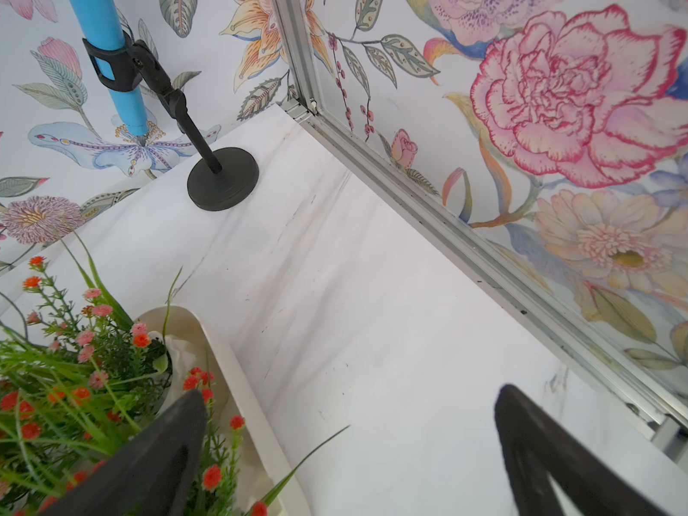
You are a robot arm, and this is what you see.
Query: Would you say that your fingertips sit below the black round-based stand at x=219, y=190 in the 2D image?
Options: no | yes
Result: yes
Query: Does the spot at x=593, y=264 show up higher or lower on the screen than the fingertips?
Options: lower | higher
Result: higher
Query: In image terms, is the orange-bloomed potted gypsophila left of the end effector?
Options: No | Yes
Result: Yes
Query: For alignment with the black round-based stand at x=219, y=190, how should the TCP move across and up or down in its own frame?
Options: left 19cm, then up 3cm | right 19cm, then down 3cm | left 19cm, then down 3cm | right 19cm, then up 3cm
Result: left 19cm, then down 3cm
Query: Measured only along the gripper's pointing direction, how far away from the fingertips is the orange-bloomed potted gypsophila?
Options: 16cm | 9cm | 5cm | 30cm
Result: 5cm
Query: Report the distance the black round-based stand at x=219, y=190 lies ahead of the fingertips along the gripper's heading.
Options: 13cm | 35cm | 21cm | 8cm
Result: 35cm
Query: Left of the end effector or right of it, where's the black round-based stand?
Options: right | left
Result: left
